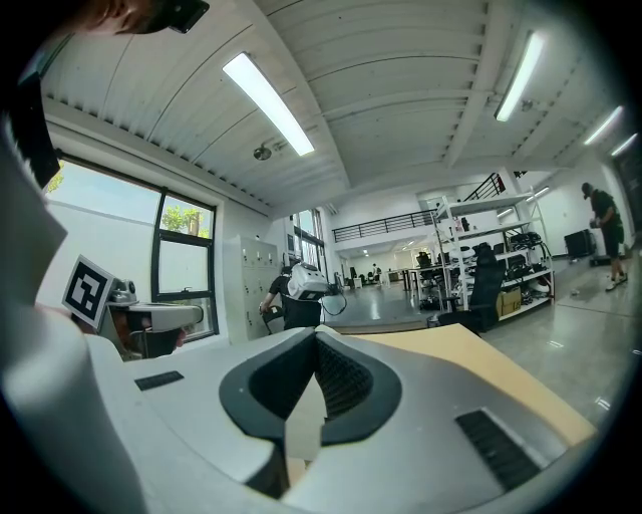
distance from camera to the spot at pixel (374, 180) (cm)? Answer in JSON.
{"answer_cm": 242.1}

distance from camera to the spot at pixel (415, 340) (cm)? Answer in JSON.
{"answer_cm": 63.7}

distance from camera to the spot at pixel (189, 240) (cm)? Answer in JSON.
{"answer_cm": 183.5}

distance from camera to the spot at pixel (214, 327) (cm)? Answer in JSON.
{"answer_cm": 196.0}

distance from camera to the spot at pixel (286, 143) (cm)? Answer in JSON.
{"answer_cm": 163.2}

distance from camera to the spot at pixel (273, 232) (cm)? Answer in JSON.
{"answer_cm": 337.0}

